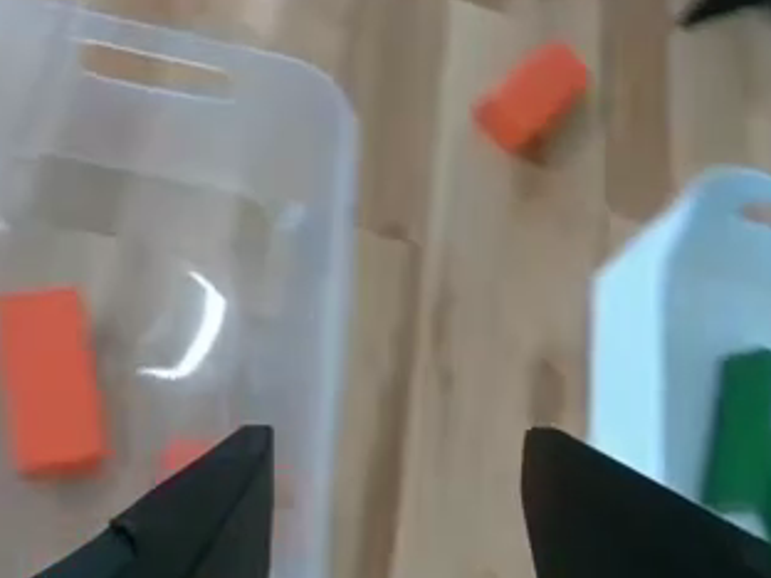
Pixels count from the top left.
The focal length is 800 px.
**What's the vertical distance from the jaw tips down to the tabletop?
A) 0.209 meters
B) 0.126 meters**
A

